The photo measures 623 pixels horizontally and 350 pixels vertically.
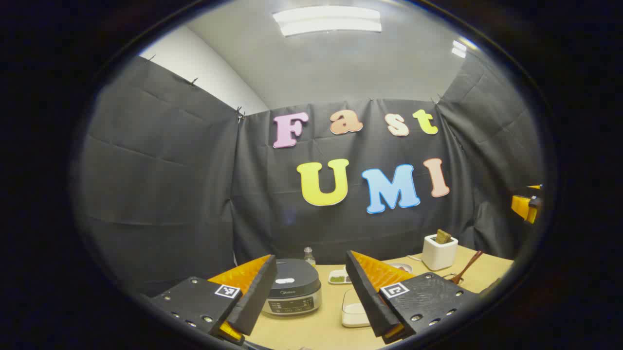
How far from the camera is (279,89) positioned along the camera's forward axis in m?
2.596

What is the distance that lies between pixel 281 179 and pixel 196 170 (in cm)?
60.7

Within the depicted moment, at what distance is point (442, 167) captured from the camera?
33.22 inches

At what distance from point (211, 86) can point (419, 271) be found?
2.725m

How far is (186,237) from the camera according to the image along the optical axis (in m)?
0.620

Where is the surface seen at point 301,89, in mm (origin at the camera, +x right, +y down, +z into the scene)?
(-211, -1928, 2597)

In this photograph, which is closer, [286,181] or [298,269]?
[298,269]

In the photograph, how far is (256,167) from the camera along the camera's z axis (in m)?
1.132

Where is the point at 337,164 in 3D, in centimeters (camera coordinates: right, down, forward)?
(16.9, -9.4, 102.8)

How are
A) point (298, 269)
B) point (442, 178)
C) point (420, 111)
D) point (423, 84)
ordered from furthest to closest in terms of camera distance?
point (423, 84)
point (420, 111)
point (442, 178)
point (298, 269)

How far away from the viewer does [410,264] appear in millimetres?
580

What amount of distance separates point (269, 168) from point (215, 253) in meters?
0.812

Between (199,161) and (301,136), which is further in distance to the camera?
(301,136)

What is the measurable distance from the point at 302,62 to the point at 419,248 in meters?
3.007

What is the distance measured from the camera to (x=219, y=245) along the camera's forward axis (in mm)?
841

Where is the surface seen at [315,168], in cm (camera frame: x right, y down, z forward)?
(2.6, -6.1, 104.7)

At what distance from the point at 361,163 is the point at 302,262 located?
782mm

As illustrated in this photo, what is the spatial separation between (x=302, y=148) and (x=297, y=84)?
2.194m

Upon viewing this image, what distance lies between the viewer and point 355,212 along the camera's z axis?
92.5 centimetres

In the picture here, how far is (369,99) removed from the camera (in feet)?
3.832

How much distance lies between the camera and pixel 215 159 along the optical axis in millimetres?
1010

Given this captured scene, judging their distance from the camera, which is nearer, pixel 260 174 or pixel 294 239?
pixel 294 239

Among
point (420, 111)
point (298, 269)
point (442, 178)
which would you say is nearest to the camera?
point (298, 269)
